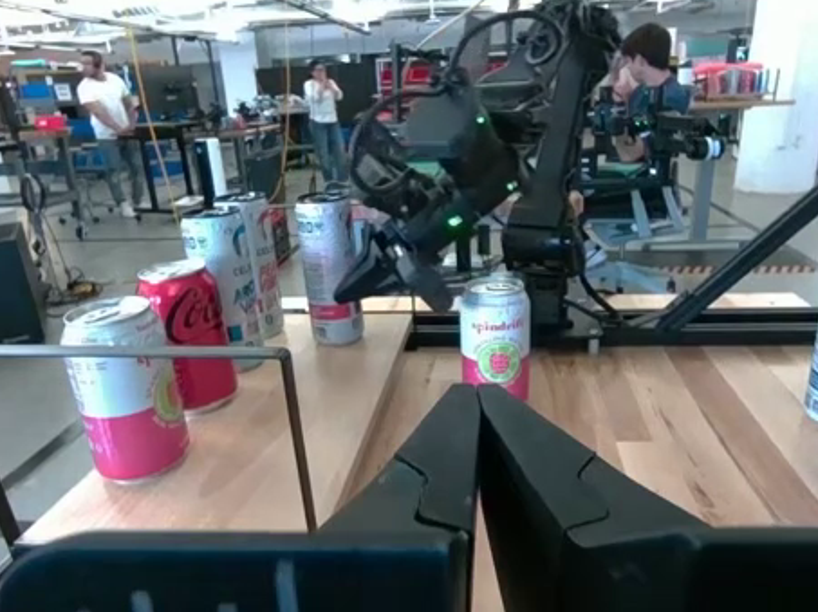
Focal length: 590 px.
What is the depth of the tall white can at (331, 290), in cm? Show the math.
Actual size ≈ 15.9 cm
Opposite edges: (321, 194), (337, 343)
Size in the image = √((337 − 321)² + (343 − 194)²) = 150 px
Depth = focal length × actual size ÷ size in the image = 590 × 15.9 ÷ 150 = 62.5 cm
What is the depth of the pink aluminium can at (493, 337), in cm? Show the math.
Actual size ≈ 6.3 cm
Opposite edges: (461, 337), (529, 337)
Size in the image = 529 − 461 = 68 px
Depth = focal length × actual size ÷ size in the image = 590 × 6.3 ÷ 68 = 54.7 cm
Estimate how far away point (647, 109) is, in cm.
179.4
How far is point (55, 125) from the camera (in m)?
4.237
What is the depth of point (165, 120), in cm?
448.2
